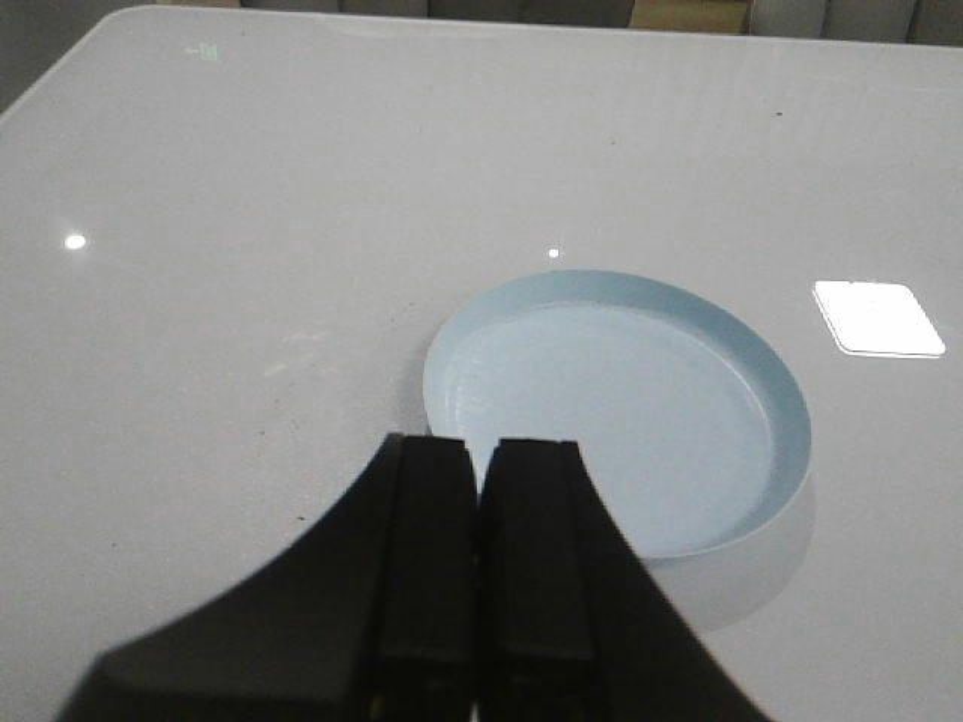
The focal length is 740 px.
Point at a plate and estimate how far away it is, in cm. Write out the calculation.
Pixel: (683, 412)
Endpoints: (448, 319), (798, 488)
Apparent size = √((798 − 448)² + (488 − 319)²) = 389 px
True size ≈ 19.2 cm
Distance = focal length × true size ÷ apparent size = 740 × 19.2 ÷ 389 = 36.5 cm
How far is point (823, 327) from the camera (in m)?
0.43
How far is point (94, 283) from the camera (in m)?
0.43
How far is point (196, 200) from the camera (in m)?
0.50
